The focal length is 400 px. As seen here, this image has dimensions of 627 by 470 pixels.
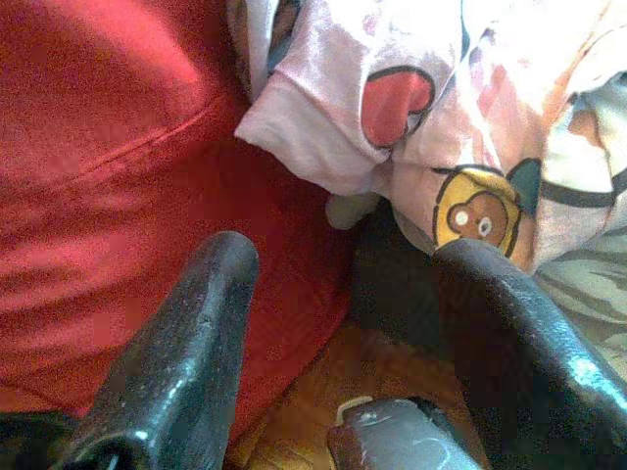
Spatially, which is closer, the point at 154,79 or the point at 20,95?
the point at 20,95

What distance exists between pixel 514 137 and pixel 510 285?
0.704 ft

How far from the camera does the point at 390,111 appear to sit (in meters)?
0.272

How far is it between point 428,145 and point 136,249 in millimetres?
216

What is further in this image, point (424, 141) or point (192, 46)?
point (424, 141)

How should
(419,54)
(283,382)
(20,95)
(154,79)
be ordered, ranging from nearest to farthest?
(20,95)
(154,79)
(419,54)
(283,382)

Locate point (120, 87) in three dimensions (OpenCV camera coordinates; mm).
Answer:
(-94, -72, 192)

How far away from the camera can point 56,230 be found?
20.8cm

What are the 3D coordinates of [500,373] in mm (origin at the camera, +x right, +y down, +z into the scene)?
(34, 25, 70)

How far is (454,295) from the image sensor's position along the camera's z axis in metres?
0.091

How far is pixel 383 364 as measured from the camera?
57.2cm

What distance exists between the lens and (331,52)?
0.790 ft

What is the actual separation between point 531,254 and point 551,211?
0.109ft

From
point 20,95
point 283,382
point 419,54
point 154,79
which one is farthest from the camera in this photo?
point 283,382

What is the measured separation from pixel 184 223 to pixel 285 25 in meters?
0.153

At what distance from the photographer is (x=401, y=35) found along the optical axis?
24.9cm

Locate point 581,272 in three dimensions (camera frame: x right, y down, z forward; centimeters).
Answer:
(21.0, 3.0, 30.4)

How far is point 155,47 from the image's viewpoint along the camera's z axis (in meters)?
0.200

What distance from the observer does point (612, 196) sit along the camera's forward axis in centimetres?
23.1

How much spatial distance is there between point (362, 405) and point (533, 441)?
23.0 cm

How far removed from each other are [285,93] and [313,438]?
453 millimetres

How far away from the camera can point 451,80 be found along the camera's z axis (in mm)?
272

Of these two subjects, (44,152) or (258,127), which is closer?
(44,152)
